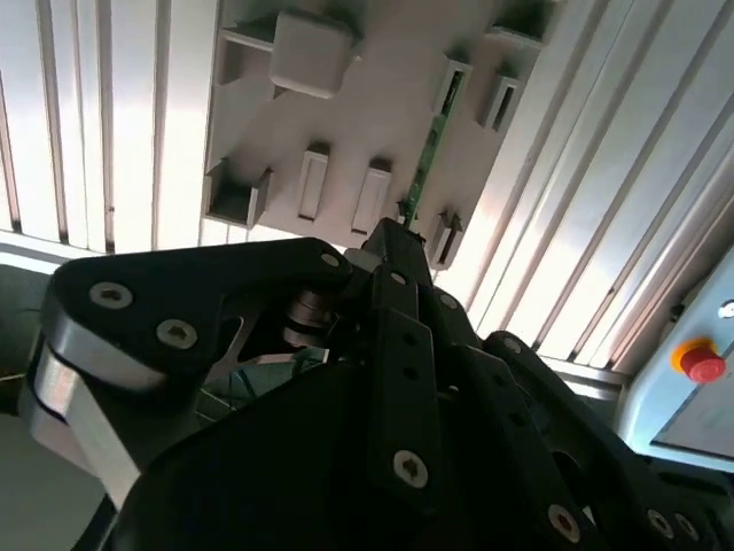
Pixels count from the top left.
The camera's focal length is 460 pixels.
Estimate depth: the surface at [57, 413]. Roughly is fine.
8 cm
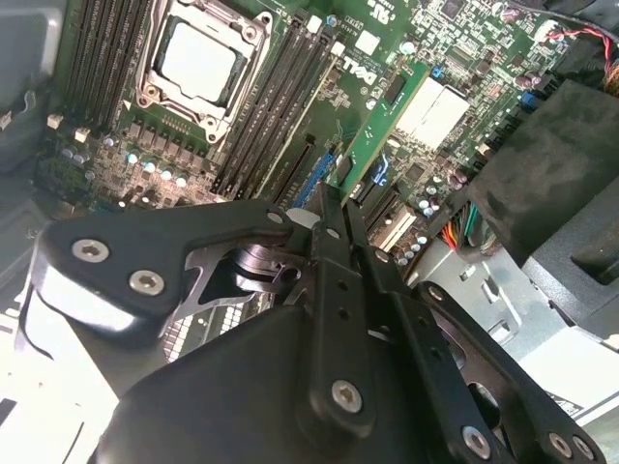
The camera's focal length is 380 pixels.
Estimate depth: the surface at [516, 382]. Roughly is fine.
10 cm
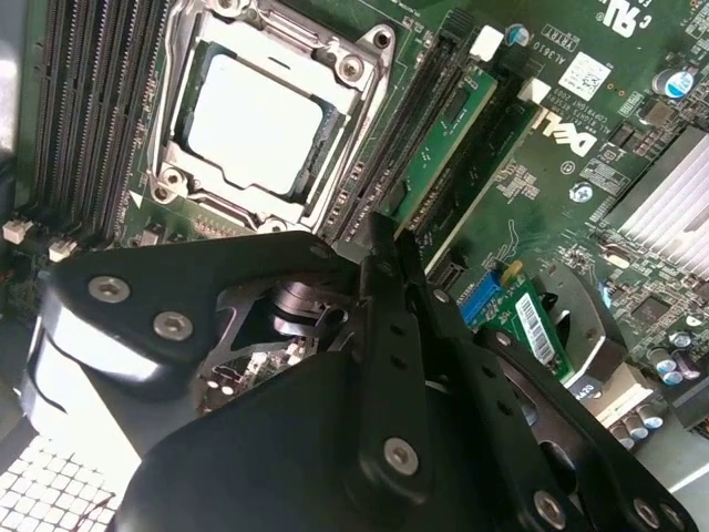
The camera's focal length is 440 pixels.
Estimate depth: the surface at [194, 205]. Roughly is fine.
19 cm
